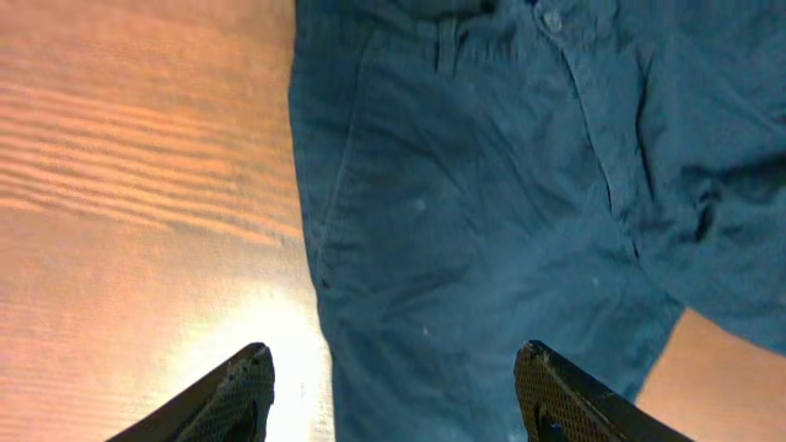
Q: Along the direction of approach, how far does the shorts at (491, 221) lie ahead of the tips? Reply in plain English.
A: The axial distance from the jaws to the shorts at (491, 221) is 214 millimetres.
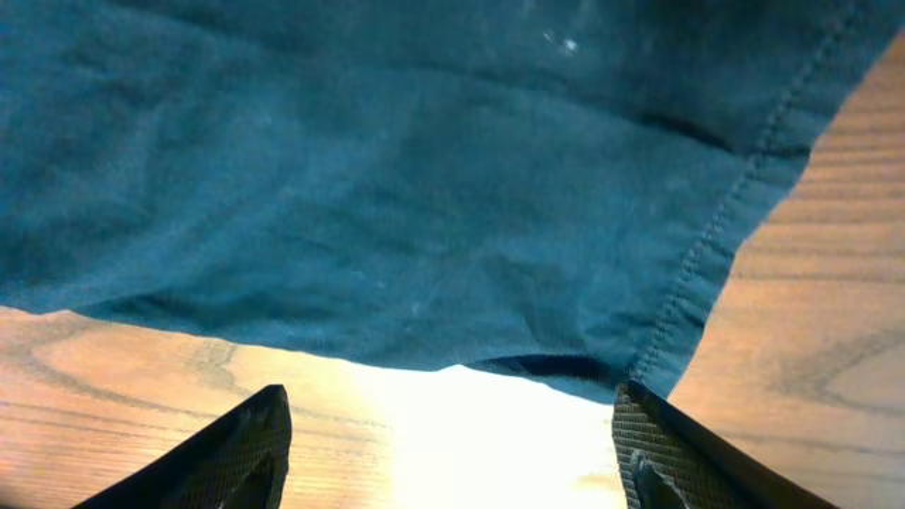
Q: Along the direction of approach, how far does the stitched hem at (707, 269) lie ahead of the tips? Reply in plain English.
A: The axial distance from the jaws to the stitched hem at (707, 269) is 51 millimetres.
